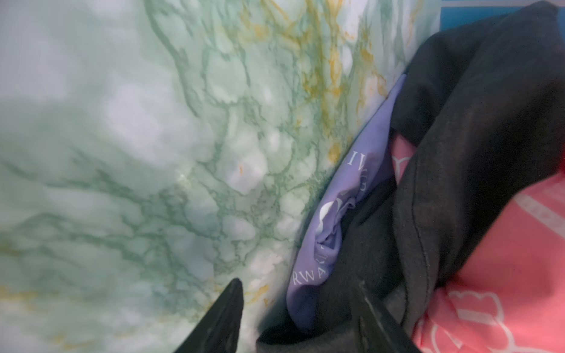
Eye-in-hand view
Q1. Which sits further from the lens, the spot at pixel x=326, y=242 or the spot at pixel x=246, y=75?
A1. the spot at pixel x=326, y=242

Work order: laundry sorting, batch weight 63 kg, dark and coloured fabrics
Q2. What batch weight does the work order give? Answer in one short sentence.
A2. The batch weight is 63 kg.

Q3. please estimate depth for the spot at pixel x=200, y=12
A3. 6.8 cm

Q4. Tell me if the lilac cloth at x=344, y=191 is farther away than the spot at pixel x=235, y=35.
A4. yes

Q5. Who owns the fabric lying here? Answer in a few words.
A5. Can't tell from the photo.

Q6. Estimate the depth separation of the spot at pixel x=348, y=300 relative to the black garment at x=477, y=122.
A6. 2.9 cm

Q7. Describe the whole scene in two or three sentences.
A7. A pile of crumpled fabric in black, purple and coral pink lies on the right side of a pale green marble-patterned surface with yellowish-brown patches. Two dark gripper fingers reach in from the bottom edge, and a bit of blue shows in the top right corner.

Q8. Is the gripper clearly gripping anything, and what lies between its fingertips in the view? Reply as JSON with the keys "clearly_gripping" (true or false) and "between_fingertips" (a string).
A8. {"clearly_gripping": false, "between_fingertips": "black fabric"}

